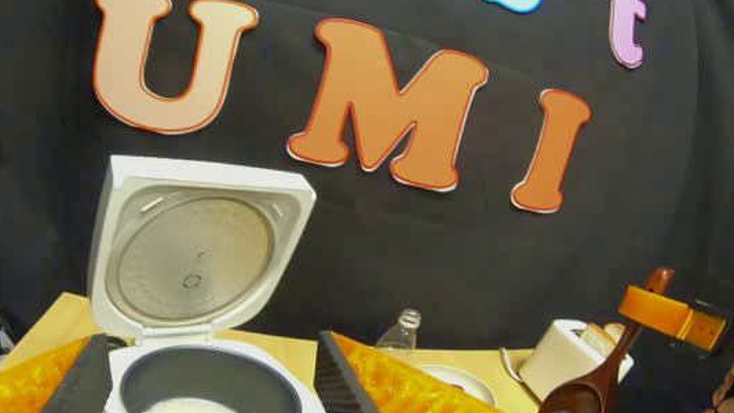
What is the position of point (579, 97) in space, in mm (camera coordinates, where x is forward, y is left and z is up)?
(939, -528, 263)

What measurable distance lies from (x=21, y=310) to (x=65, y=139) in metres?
0.529

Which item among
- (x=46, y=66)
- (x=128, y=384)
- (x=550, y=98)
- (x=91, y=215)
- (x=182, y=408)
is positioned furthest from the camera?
(x=550, y=98)

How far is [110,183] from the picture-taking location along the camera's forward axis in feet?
1.056

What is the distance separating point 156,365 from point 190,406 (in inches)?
3.98

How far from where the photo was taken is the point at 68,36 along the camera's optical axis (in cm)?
66.4

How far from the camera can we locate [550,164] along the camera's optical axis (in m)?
0.962

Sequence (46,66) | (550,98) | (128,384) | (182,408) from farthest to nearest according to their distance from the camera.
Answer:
(550,98) > (46,66) > (182,408) > (128,384)

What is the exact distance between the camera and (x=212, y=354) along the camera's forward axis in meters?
0.482

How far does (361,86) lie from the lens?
80.1 cm

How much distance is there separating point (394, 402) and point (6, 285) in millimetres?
1093

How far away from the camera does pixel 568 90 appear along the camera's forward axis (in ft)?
3.039

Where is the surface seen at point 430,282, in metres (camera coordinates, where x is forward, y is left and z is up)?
(0.967, -0.148, -0.190)

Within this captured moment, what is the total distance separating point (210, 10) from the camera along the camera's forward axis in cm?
69.7

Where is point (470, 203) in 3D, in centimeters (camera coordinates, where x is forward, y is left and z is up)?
(93.3, -22.5, 0.4)

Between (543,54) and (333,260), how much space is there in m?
0.685

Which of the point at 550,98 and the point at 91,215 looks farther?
the point at 550,98

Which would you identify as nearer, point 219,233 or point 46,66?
point 219,233

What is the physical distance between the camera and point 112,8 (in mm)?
654

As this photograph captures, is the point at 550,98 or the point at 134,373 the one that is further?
the point at 550,98

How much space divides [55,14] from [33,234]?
22.42 inches

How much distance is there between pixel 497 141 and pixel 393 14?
1.185ft

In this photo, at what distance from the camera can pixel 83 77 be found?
0.697m
